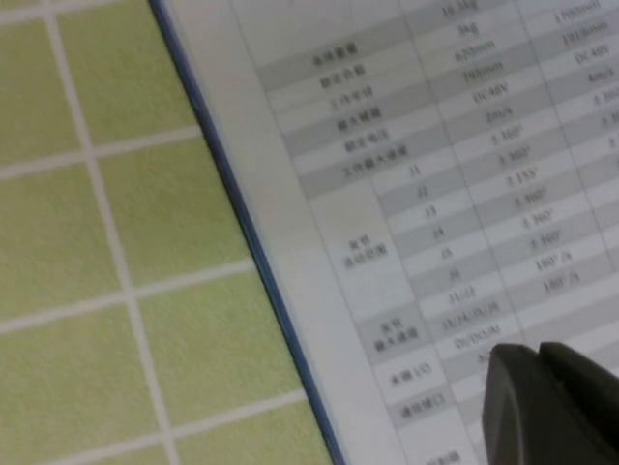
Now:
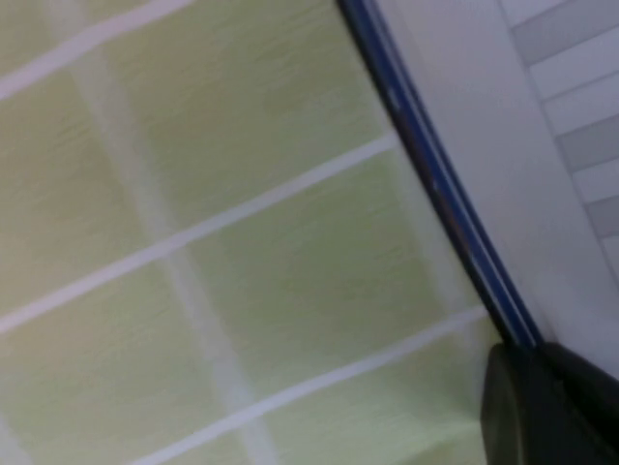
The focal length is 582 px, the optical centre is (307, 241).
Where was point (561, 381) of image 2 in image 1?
on the gripper
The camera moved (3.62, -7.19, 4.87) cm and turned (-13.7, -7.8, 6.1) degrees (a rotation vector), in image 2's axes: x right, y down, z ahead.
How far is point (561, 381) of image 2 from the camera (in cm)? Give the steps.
In image 1: it moves with the camera, so can't triangulate
Estimated depth ≈ 9.5 cm
